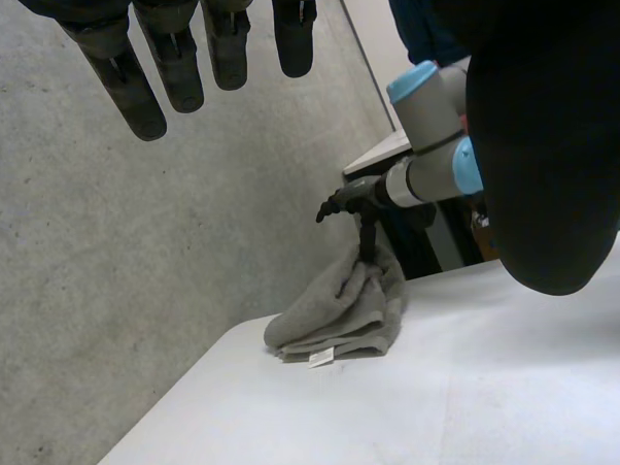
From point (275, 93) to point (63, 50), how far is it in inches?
30.58

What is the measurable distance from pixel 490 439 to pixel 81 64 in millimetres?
927

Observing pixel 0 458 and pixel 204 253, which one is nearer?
pixel 0 458

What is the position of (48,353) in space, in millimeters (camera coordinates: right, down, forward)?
(-399, 185, 611)

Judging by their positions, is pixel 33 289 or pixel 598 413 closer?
pixel 598 413

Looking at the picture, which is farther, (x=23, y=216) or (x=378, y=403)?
(x=23, y=216)

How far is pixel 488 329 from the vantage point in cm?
49.9

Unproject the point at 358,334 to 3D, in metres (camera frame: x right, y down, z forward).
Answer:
(0.070, 0.146, 0.578)

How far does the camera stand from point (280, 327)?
653 mm

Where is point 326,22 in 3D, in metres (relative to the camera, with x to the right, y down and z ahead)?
(0.092, -1.140, 2.177)

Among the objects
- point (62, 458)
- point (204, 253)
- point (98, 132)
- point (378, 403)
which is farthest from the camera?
point (204, 253)

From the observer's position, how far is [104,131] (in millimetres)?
807

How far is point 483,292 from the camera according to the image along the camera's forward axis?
583mm

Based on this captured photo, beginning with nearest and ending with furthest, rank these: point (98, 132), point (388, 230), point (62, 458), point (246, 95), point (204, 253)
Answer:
point (62, 458) < point (98, 132) < point (204, 253) < point (246, 95) < point (388, 230)

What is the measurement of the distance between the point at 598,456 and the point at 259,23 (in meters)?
1.578

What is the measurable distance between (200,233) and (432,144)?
0.635m

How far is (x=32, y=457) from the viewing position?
21.98 inches

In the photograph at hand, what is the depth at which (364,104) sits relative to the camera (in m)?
2.303

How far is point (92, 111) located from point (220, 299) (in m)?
0.480

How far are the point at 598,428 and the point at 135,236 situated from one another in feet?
2.505

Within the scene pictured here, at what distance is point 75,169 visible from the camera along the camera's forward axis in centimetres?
73.2

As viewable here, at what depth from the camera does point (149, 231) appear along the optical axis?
0.831 metres

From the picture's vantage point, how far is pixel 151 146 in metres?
0.900
